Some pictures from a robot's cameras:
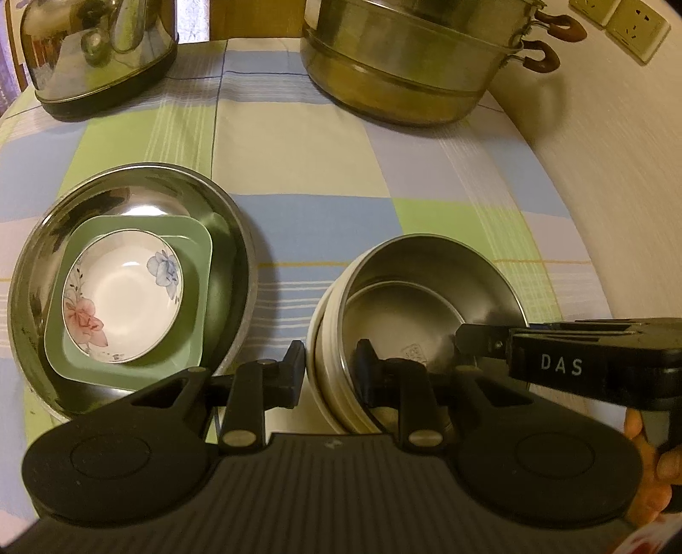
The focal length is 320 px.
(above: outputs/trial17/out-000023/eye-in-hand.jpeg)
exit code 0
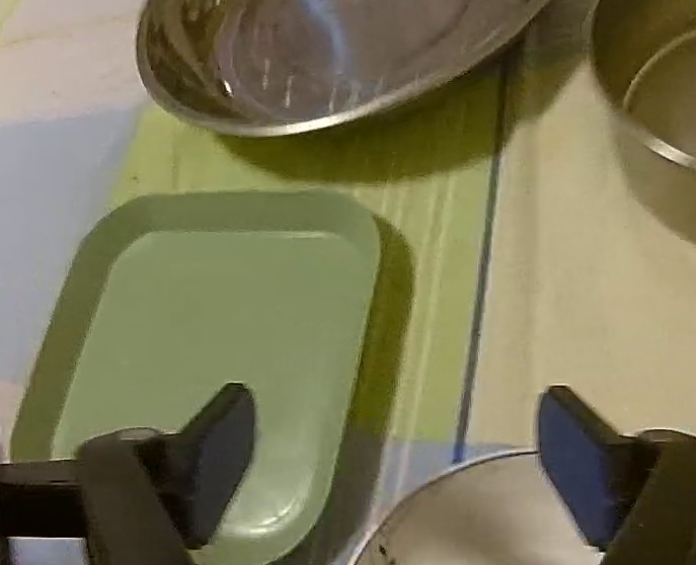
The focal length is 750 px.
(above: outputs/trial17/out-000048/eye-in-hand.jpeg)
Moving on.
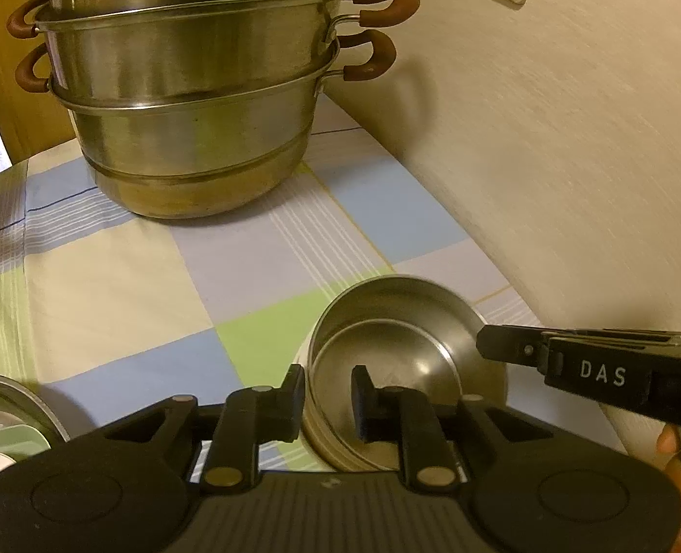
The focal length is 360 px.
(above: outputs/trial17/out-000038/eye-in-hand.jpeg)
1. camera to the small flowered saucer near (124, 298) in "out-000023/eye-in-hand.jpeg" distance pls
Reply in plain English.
The range from the camera to the small flowered saucer near (124, 298) in "out-000023/eye-in-hand.jpeg" is 201 millimeters.
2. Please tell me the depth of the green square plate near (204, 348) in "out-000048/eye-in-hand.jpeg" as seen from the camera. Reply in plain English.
The distance between the lens and the green square plate near (204, 348) in "out-000048/eye-in-hand.jpeg" is 277 millimeters.
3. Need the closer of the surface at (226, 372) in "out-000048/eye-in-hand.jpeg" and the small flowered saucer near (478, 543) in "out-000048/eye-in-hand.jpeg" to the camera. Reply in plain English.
For the surface at (226, 372) in "out-000048/eye-in-hand.jpeg" versus the small flowered saucer near (478, 543) in "out-000048/eye-in-hand.jpeg", closer to the camera is the small flowered saucer near (478, 543) in "out-000048/eye-in-hand.jpeg".
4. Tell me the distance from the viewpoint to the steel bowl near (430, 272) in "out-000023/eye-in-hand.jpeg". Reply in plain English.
Seen from the camera, the steel bowl near (430, 272) in "out-000023/eye-in-hand.jpeg" lies at a depth of 180 millimeters.
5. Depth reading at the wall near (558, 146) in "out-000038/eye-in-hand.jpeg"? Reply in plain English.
The distance from the camera to the wall near (558, 146) in "out-000038/eye-in-hand.jpeg" comes out to 275 millimeters.
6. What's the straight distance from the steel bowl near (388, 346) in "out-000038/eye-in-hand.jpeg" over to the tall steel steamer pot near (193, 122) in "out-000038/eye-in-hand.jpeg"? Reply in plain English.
Measured point to point, the steel bowl near (388, 346) in "out-000038/eye-in-hand.jpeg" and the tall steel steamer pot near (193, 122) in "out-000038/eye-in-hand.jpeg" are 206 millimeters apart.
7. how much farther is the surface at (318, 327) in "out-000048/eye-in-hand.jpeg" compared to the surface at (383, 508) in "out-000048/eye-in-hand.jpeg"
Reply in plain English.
Seen from the camera, the surface at (318, 327) in "out-000048/eye-in-hand.jpeg" lies further off than the surface at (383, 508) in "out-000048/eye-in-hand.jpeg" by about 39 millimeters.
